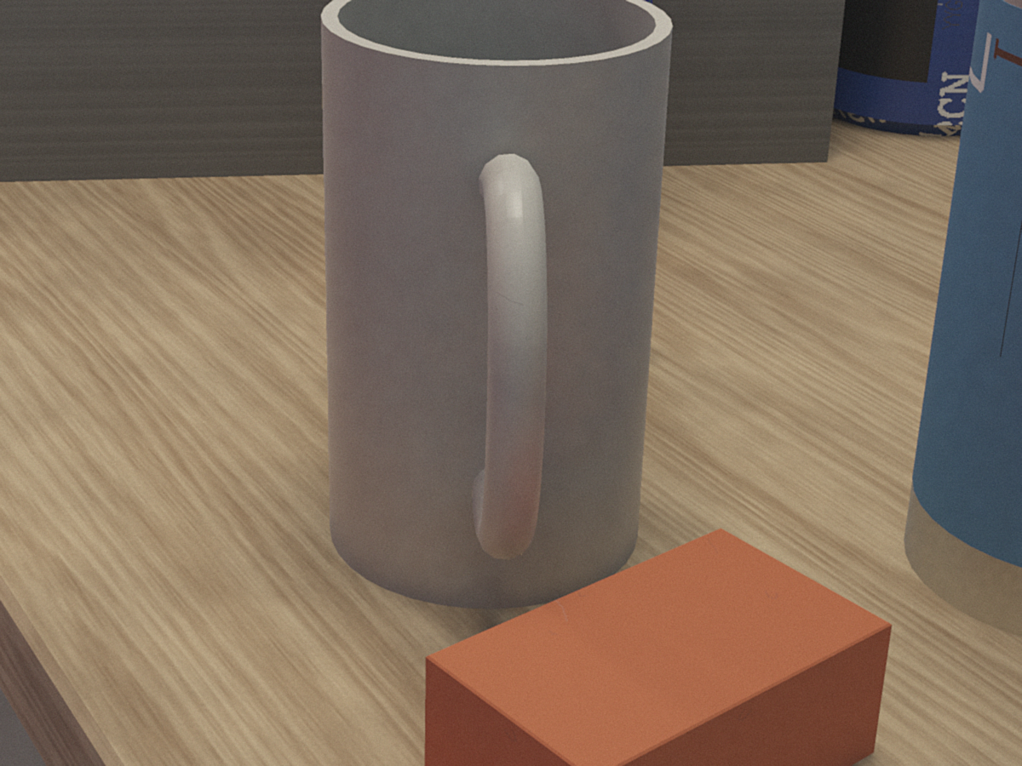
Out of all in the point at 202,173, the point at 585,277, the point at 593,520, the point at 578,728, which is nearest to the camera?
the point at 578,728

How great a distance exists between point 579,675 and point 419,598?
7.4cm

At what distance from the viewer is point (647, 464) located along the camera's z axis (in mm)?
412

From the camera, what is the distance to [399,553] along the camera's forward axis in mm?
355

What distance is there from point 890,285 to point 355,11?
218mm

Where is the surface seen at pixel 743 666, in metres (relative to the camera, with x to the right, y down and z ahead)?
(0.038, 0.046, 0.292)

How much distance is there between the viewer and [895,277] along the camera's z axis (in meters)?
0.518

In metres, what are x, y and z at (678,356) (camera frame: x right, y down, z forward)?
(0.043, -0.007, 0.465)

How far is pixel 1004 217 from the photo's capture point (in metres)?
0.327

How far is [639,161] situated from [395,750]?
0.114m

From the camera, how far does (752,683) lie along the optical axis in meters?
0.288

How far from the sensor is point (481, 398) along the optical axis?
13.20 inches

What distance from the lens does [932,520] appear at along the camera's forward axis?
362mm

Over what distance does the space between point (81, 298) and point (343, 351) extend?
0.535 ft

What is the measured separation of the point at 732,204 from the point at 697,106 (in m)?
0.043

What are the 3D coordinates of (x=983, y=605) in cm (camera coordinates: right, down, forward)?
(9.3, 4.4, 35.5)

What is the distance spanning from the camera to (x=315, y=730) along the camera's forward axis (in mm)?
318

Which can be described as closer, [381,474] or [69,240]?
[381,474]

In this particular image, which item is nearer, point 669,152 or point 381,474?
point 381,474

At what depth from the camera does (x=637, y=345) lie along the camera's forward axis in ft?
1.147

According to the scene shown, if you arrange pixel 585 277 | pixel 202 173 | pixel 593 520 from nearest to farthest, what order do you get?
pixel 585 277 → pixel 593 520 → pixel 202 173

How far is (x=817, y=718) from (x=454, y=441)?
86mm
